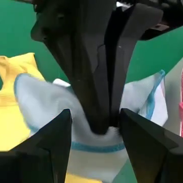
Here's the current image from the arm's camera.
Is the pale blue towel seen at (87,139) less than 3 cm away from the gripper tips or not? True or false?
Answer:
true
